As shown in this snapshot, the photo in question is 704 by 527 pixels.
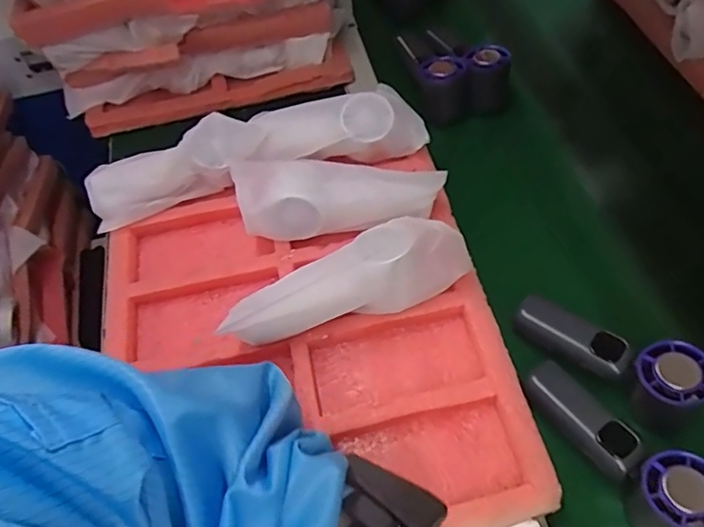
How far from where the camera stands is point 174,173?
0.528 metres

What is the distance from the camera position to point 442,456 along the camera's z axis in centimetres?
40.4

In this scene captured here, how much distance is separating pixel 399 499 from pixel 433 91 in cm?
44.8

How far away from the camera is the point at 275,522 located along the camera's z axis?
0.956 ft

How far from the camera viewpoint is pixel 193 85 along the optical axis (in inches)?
26.47

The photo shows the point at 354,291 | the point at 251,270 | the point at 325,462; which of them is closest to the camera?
the point at 325,462

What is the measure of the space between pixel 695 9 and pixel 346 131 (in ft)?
1.460

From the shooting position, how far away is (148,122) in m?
0.638

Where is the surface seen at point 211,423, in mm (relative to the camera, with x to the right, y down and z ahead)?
(-79, 90, 296)

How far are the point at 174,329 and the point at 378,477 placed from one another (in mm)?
254

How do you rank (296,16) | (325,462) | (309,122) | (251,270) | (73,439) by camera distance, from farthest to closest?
(296,16) > (309,122) > (251,270) > (325,462) > (73,439)

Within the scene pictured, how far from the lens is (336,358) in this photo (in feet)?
1.503

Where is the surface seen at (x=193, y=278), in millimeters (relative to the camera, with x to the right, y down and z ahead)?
(-149, 14, 497)

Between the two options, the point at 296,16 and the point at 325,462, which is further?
the point at 296,16

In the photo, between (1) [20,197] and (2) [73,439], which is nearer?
(2) [73,439]

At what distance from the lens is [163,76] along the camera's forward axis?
64.3 cm

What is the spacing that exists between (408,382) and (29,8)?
0.545 metres

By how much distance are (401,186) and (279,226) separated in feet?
0.387

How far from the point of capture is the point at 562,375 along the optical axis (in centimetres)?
44.1

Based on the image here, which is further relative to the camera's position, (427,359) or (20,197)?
(20,197)

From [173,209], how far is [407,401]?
30.2cm

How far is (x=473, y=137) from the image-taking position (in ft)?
2.184

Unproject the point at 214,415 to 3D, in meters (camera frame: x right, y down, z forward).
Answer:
(-0.079, 0.087, 0.301)
